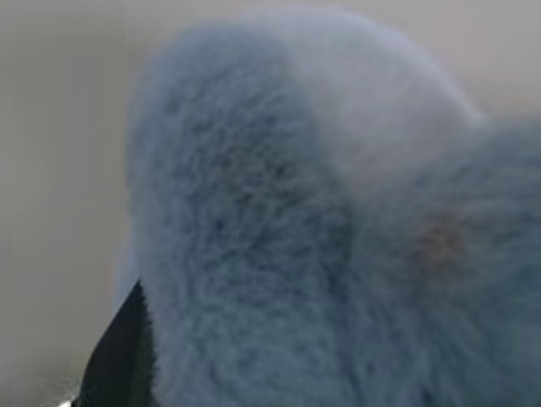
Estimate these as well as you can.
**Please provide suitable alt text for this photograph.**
A close-up shows a soft, blue-grey fluffy item with a paler area against a plain, blurred background.

**Quick one: depth of the surface at x=257, y=269 (centimeters)?**
6.3cm

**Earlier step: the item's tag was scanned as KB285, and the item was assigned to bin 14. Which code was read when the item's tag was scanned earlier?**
The tag was scanned as KB285.

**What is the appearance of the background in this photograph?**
Plain, blurred and greyish-beige

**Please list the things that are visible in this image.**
A fluffy blue-grey plush item and a dark object at the lower left

**Camera-to-surface at x=365, y=294 range (centimeters)?**
6.2cm

**What depth does the camera see the surface at x=142, y=209 at (centimeters)?**
6.7cm

